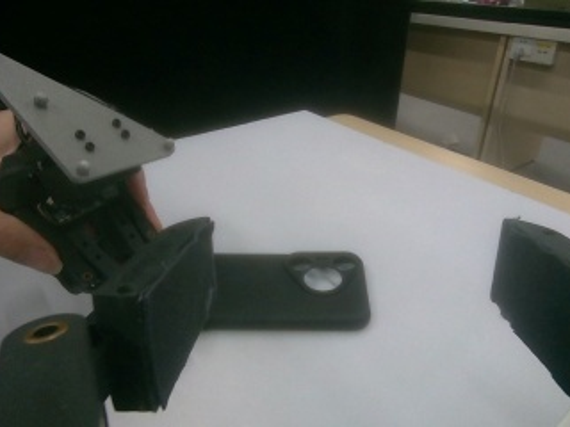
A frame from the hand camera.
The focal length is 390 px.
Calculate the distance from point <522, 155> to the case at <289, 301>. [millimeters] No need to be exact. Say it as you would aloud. Two thousand sixty-nine millimetres
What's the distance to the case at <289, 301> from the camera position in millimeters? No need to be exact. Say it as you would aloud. Two hundred eighty millimetres
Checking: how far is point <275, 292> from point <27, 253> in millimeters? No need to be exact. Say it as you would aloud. One hundred fifty-two millimetres
